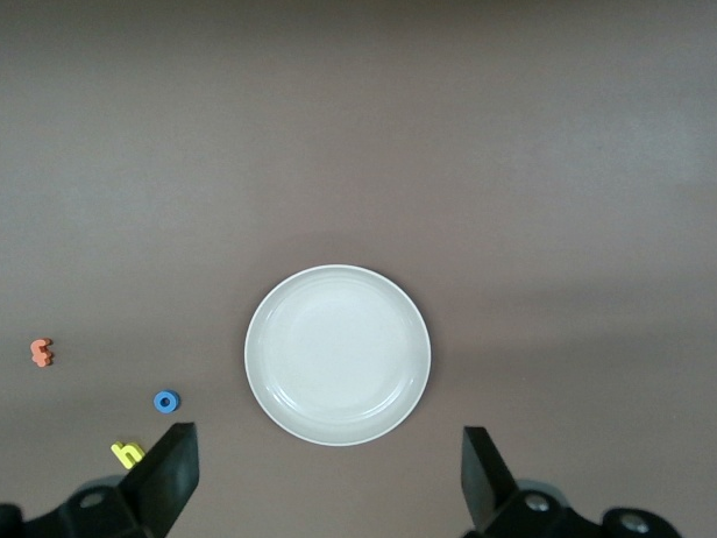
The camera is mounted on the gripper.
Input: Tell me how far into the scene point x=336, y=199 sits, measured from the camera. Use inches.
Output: 19.2 in
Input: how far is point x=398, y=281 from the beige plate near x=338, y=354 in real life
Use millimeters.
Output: 105 mm
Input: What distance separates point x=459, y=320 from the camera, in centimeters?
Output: 49.7 cm
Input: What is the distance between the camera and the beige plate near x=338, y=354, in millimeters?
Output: 499 mm
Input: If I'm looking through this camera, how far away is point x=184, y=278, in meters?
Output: 0.498 m
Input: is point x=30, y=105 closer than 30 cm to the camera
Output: nope
